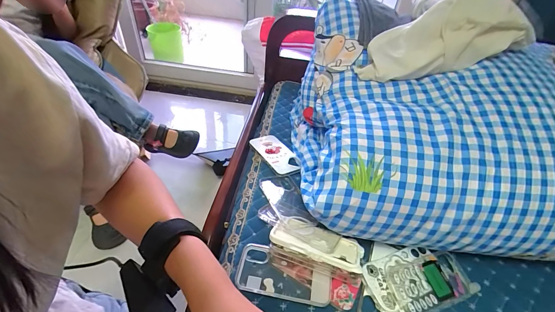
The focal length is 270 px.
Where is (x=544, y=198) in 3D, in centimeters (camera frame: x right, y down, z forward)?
(40.0, 6.3, 40.7)

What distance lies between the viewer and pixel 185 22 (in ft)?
6.90

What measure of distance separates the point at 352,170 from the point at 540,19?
114.9cm

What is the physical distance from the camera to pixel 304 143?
0.61 m

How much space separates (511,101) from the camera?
1.530 feet

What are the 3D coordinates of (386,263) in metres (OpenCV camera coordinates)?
(0.181, 0.178, 0.450)

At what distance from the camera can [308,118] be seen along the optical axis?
0.63 m

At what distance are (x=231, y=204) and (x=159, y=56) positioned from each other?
1686mm

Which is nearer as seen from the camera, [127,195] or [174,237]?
[174,237]

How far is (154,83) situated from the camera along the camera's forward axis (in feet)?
5.46

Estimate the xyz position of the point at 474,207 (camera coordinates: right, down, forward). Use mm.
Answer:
(292, 76, 403)

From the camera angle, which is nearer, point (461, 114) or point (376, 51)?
point (461, 114)

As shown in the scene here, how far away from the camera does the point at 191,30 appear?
6.956 ft

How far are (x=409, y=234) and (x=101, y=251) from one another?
3.058 feet

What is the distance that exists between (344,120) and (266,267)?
27.7 cm

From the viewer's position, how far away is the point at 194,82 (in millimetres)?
1642

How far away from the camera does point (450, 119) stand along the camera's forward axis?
0.44m

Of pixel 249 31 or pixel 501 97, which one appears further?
pixel 249 31

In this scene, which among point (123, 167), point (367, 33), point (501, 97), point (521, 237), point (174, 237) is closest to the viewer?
point (174, 237)

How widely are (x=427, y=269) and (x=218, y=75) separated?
1.48 m

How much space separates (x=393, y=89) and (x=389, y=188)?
22.1 cm

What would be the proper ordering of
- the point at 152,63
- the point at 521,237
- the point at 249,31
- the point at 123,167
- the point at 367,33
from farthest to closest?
the point at 152,63 > the point at 249,31 > the point at 367,33 > the point at 521,237 > the point at 123,167

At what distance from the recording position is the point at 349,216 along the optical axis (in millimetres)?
401
